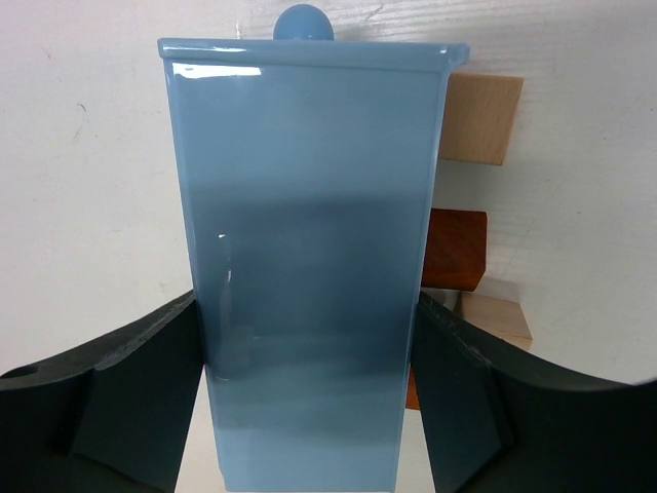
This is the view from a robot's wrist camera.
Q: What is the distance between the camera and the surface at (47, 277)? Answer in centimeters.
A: 26.6 centimeters
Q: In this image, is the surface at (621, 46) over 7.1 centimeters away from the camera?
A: yes
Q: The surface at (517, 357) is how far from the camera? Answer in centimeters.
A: 8.4 centimeters
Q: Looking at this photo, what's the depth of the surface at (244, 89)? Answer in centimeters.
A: 9.7 centimeters
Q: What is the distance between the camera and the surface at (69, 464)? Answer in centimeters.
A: 6.8 centimeters
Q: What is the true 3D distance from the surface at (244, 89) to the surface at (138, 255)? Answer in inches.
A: 6.8 inches
